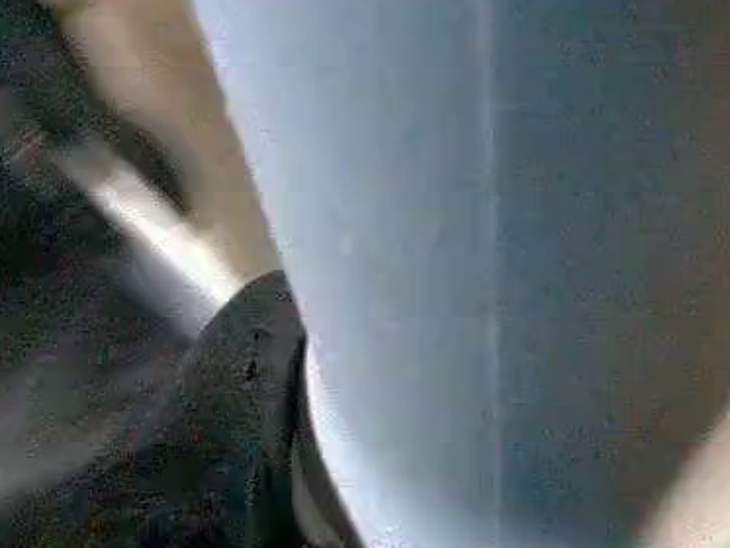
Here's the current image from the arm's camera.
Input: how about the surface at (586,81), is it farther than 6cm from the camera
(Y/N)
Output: N
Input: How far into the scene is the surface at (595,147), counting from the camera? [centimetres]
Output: 4.3cm.
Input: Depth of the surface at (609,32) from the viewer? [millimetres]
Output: Looks like 38mm.
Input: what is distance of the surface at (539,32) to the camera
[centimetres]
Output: I'd say 3.9cm.
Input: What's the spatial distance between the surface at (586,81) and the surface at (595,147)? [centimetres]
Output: Straight line: 0.4cm.
